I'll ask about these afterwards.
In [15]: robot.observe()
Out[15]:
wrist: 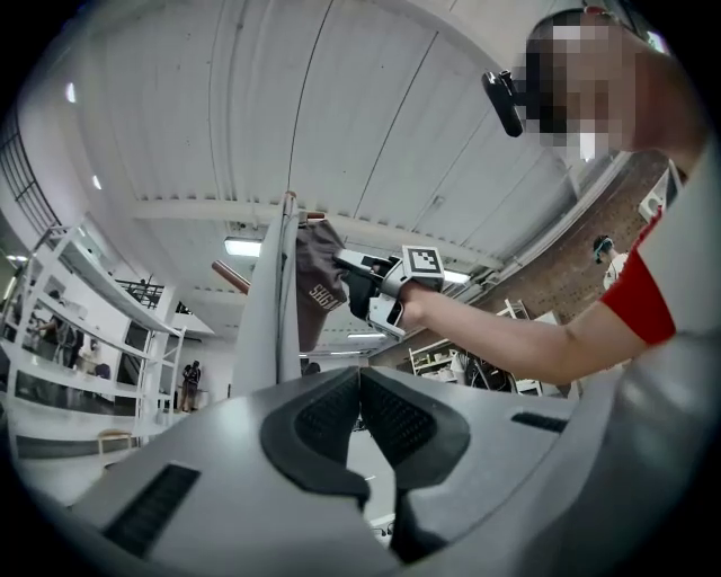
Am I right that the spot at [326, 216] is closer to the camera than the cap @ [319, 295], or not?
no
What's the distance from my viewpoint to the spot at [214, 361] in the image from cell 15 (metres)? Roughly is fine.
roughly 4.0 m
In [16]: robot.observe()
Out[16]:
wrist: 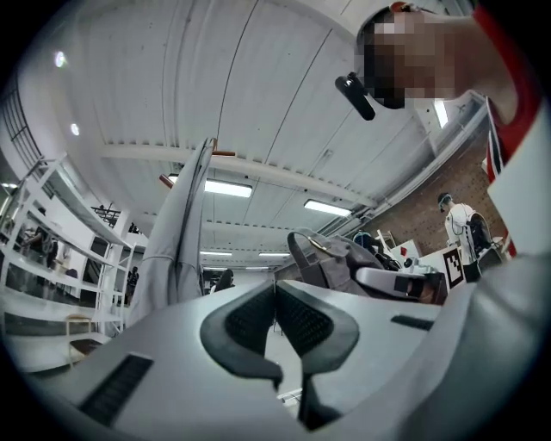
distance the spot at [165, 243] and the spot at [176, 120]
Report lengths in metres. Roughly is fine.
roughly 1.9 m
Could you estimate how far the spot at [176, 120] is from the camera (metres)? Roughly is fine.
roughly 1.1 m
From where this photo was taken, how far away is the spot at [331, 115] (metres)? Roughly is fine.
roughly 1.3 m
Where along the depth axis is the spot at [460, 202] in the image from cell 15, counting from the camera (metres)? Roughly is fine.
roughly 1.7 m
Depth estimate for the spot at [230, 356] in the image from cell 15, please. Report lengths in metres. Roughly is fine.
roughly 4.3 m
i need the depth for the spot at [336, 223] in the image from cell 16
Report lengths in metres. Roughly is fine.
roughly 3.4 m
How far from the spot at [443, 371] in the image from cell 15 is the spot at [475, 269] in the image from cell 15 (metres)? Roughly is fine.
roughly 2.2 m
